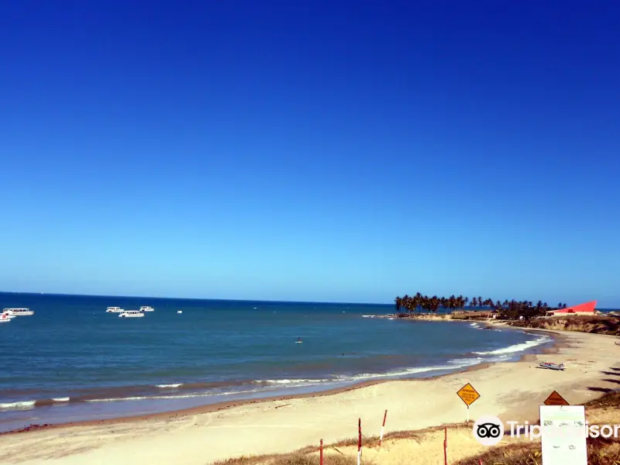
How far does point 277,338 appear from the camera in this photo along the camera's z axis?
2915 inches

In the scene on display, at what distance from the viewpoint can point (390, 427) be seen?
74.7 ft

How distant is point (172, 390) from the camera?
103 ft

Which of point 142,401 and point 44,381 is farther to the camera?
point 44,381

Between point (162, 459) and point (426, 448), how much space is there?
10.2 meters

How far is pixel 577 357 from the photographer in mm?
49931

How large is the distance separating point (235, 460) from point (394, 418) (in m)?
11.2

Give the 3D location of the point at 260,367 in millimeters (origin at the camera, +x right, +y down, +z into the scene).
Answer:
(-4669, 12818, 42315)

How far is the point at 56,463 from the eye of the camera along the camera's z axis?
16.8 metres

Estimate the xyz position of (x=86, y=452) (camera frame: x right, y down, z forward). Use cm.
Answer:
(-907, 893, 1798)

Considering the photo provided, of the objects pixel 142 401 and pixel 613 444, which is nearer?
pixel 613 444

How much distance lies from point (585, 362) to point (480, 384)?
18.7 metres

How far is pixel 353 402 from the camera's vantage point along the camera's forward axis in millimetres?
27647

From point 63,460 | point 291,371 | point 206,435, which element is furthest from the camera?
point 291,371

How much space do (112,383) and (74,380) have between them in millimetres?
2963

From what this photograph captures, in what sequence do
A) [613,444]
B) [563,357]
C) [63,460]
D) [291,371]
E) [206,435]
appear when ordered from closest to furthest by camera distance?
1. [613,444]
2. [63,460]
3. [206,435]
4. [291,371]
5. [563,357]

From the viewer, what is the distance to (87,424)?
872 inches

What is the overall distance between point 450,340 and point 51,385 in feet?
205

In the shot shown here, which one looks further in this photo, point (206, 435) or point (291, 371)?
point (291, 371)

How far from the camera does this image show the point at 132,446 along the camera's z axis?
18.8m

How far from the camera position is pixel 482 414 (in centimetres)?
2547

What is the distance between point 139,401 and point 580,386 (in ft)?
99.0

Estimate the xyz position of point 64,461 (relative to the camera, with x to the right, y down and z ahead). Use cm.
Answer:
(-945, 883, 1704)
